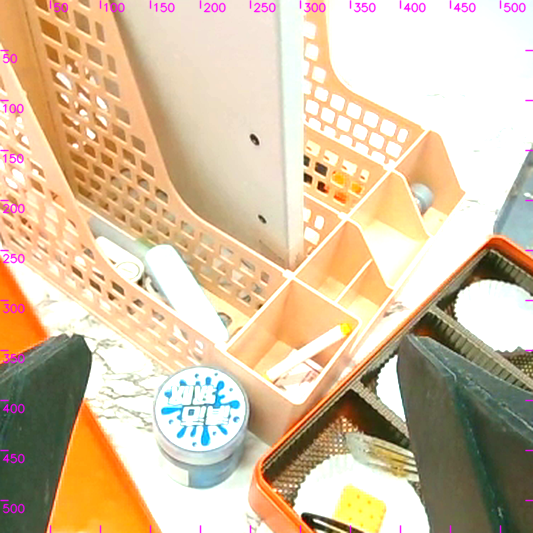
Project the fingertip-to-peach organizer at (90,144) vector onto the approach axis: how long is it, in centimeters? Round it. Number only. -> 30
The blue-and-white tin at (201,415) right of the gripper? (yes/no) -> no
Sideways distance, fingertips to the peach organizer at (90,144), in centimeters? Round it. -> left 14
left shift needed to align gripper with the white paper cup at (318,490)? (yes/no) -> no
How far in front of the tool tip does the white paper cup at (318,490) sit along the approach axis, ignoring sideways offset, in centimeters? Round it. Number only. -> 6
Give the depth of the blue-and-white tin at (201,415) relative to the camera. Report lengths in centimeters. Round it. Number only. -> 37
